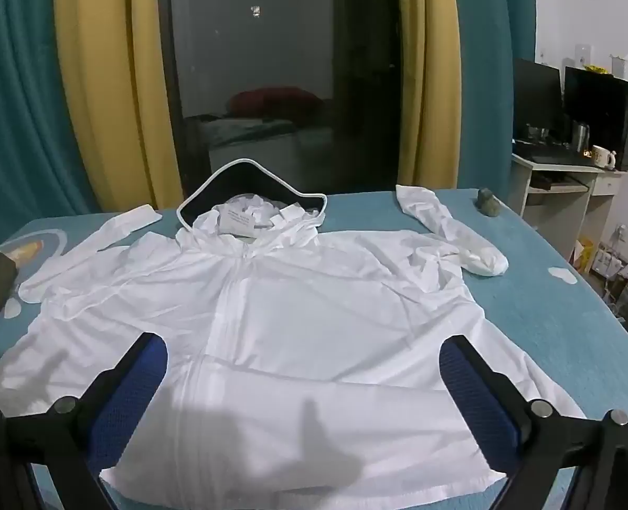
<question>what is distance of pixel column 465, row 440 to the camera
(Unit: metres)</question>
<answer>Roughly 0.176 m</answer>
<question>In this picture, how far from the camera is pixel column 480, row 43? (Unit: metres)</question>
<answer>Roughly 0.798 m</answer>
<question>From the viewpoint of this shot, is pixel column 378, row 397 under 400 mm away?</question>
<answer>Yes</answer>
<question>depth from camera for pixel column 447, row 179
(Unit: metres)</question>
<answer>Roughly 0.897 m</answer>
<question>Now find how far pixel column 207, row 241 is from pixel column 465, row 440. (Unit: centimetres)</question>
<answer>Roughly 39.2 cm</answer>
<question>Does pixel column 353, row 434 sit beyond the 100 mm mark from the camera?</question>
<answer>Yes</answer>
